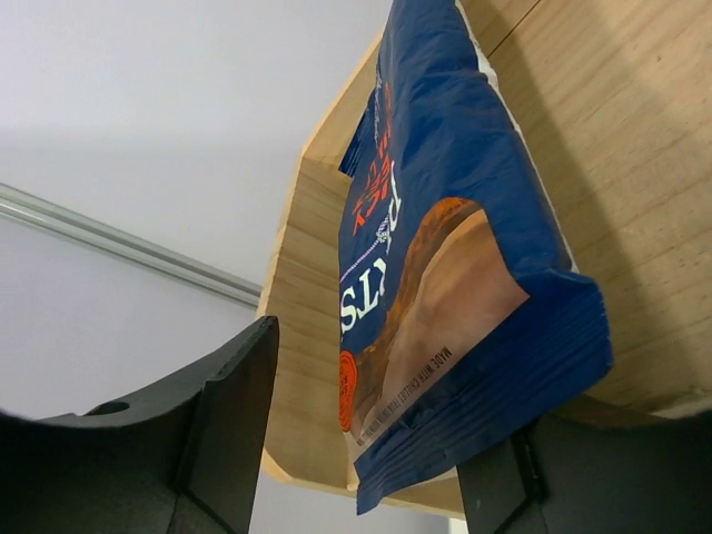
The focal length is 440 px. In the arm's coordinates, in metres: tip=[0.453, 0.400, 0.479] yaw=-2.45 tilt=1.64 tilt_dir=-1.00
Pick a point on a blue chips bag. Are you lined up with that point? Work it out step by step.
Blue chips bag: pixel (475, 327)
Where the gripper would land, going straight down: (358, 329)
Offset right in the picture ≈ 0.054 m
Offset up in the picture ≈ -0.042 m
Picture right, in the arm's axes = (cos(yaw), sin(yaw)) = (cos(-2.45), sin(-2.45)) = (-0.770, -0.638)
Picture up, in the arm's axes = (-sin(yaw), cos(yaw)) = (0.638, -0.770)
Move = offset right × picture right + offset up × picture up = 0.054 × (-0.770, -0.638) + (-0.042) × (0.638, -0.770) = (-0.068, -0.002) m
Target = tip + move = (0.453, 0.400) + (-0.068, -0.002) = (0.385, 0.398) m
Length of the move = √((-0.068)² + (-0.002)²) = 0.068 m
Lined up (within 0.02 m)? 0.068 ≥ 0.02, so no
